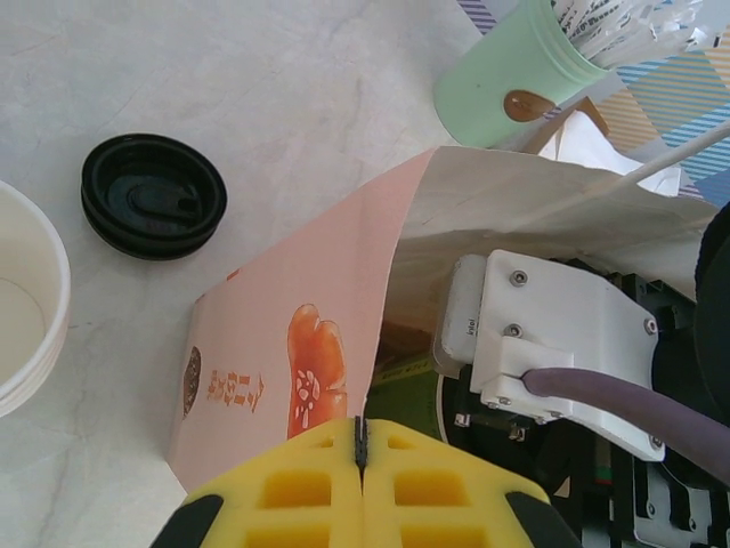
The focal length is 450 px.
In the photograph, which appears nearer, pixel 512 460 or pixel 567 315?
pixel 567 315

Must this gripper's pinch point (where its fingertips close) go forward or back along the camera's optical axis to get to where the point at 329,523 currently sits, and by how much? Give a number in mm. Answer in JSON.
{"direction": "back", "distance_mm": 36}

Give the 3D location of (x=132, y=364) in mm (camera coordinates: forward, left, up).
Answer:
(296, 150, -59)

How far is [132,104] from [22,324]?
0.622 ft

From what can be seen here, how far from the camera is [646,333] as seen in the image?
0.511ft

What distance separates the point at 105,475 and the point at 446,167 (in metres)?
0.28

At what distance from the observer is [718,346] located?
82mm

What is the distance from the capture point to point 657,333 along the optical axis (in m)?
0.16

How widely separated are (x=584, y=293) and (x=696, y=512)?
8.2 centimetres

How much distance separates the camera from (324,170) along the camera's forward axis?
413 millimetres

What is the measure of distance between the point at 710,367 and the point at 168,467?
0.30 m

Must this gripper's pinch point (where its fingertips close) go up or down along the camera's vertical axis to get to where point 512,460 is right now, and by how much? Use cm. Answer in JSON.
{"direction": "down", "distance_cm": 4.4}

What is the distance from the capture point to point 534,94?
43.4 centimetres

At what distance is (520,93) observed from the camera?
1.439 feet

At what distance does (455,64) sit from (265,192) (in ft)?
0.92

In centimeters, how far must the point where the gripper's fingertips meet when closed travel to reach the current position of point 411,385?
15.3

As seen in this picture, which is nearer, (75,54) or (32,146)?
(32,146)

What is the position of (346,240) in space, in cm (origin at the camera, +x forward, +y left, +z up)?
(13.6, 0.4, 1.1)

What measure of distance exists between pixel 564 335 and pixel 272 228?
0.27 m

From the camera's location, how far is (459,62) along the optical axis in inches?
19.26

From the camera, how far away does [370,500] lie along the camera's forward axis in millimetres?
62

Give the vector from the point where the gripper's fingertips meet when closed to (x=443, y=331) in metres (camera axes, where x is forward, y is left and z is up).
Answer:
(0.055, -0.027, 0.017)

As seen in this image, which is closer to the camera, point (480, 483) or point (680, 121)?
point (480, 483)

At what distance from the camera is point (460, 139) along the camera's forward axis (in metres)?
0.51

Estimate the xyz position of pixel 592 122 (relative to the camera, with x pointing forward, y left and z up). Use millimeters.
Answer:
(583, -307, 200)

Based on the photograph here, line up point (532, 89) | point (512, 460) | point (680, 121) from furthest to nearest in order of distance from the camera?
point (680, 121)
point (532, 89)
point (512, 460)

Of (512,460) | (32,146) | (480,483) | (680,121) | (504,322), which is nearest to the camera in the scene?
(480,483)
